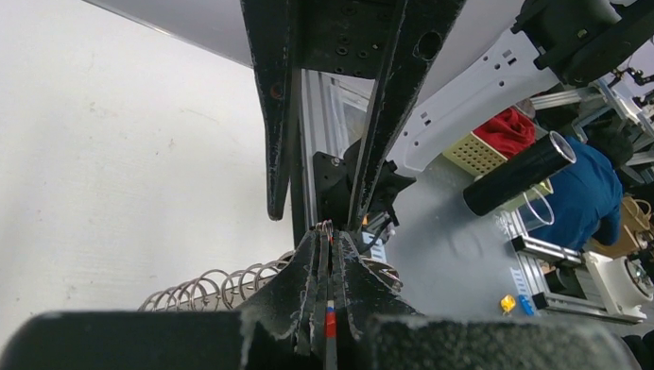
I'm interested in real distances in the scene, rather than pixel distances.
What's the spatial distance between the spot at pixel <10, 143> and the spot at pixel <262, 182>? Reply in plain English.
Roughly 27.7 cm in a straight line.

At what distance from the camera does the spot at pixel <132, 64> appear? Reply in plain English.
Its depth is about 55.1 cm.

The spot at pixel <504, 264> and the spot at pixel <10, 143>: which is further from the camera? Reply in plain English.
It's the spot at pixel <504, 264>.

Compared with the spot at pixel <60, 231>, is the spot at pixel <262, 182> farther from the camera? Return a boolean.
True

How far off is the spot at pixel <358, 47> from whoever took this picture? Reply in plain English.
Maybe 17.8 cm.

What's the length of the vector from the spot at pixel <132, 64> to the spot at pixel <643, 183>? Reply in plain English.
375.3 cm or so.

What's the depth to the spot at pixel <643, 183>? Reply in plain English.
The spot at pixel <643, 183> sits about 312.1 cm away.

